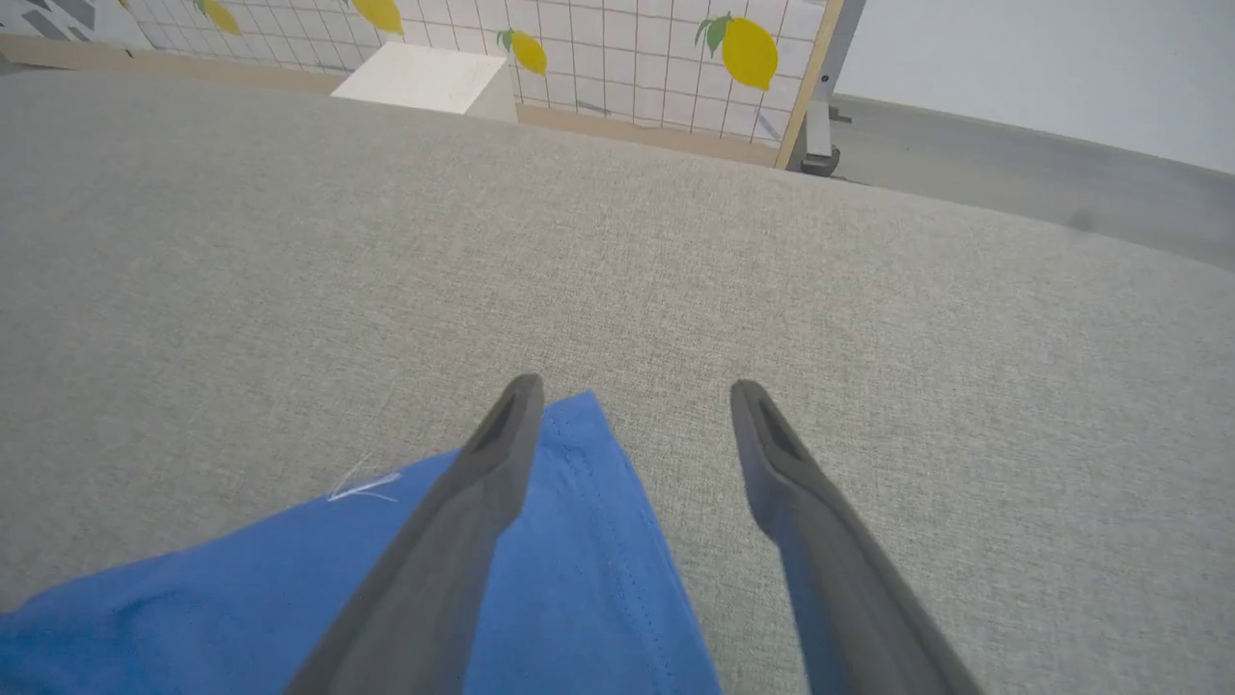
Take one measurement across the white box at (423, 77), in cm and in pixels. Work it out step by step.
Real size ≈ 24.3 cm
Edge pixels: (359, 68), (512, 90)
Size in the image = sqrt((512 - 359)^2 + (90 - 68)^2) = 155 px
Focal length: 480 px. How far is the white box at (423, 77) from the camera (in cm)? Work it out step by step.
Distance = focal length * real size / size in the image = 480 * 24.3 / 155 = 75.3 cm
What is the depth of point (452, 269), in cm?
22.6
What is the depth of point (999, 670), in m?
0.146
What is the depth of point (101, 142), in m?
0.283
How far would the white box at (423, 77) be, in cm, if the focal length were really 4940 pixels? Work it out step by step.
Distance = focal length * real size / size in the image = 4940 * 24.3 / 155 = 774.5 cm
